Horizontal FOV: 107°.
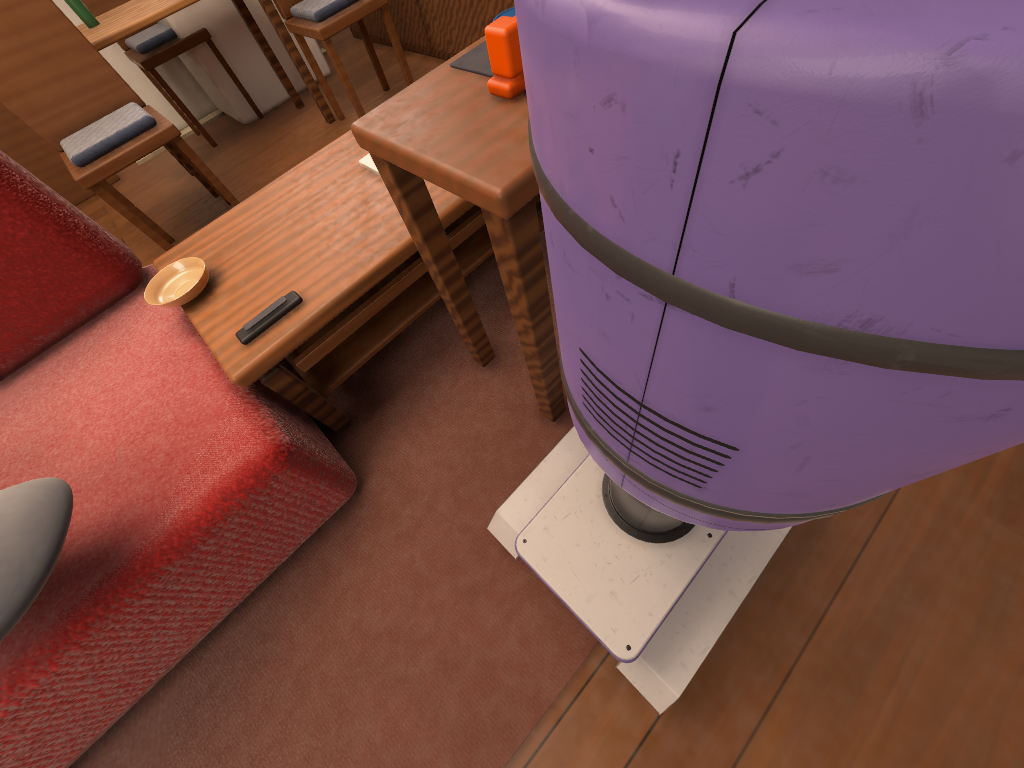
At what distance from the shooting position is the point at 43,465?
95.6 cm

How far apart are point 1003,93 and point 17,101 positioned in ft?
9.127

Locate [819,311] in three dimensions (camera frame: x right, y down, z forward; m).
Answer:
(0.083, -0.019, 0.102)

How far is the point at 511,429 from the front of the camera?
1.173m

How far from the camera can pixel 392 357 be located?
4.603 feet

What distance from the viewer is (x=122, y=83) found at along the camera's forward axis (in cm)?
170.2

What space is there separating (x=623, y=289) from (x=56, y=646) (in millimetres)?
1236

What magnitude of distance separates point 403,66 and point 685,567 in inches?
112.67

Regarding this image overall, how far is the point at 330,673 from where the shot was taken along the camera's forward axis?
943 millimetres

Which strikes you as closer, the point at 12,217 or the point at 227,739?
the point at 227,739

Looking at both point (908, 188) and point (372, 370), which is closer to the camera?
point (908, 188)

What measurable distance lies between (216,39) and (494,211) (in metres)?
3.223

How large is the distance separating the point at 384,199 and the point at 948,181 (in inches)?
50.47

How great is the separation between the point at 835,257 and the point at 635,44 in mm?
67

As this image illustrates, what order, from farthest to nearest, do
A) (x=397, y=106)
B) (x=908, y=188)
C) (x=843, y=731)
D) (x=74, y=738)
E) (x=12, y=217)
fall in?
1. (x=12, y=217)
2. (x=74, y=738)
3. (x=843, y=731)
4. (x=397, y=106)
5. (x=908, y=188)

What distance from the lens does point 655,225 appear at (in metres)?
0.114

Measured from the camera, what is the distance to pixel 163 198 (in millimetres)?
2402

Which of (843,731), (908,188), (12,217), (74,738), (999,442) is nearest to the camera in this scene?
(908,188)

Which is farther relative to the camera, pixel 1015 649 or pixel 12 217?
pixel 12 217

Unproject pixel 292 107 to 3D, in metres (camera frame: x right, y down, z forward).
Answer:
(-1.575, -1.984, 2.726)

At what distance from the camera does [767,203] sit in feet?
0.288

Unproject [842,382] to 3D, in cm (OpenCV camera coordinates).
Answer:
(10.4, 0.0, 12.0)

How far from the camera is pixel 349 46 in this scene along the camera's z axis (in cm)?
312.1
